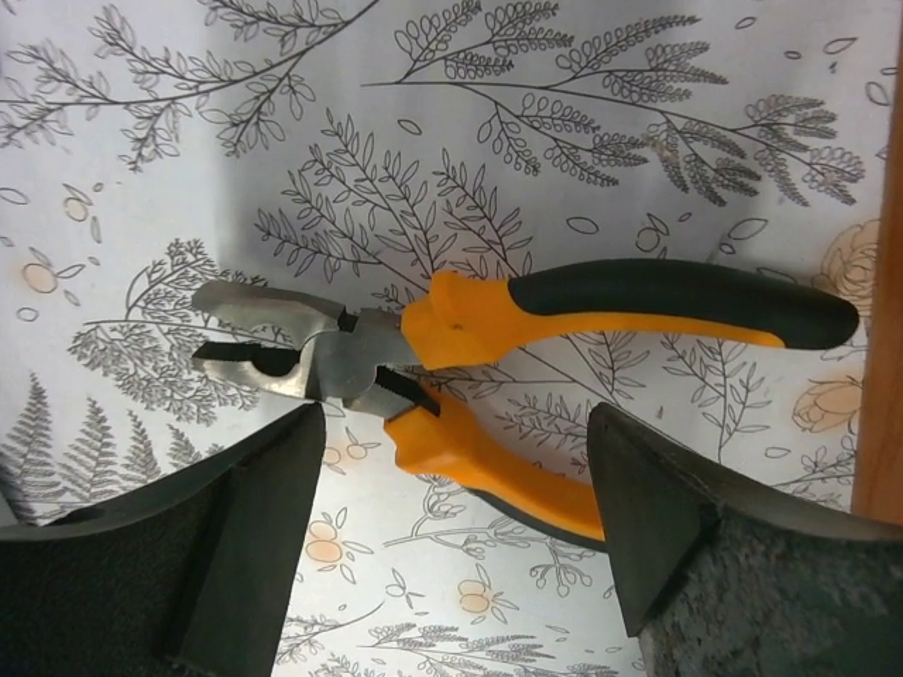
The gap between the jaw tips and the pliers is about 3.2 centimeters.
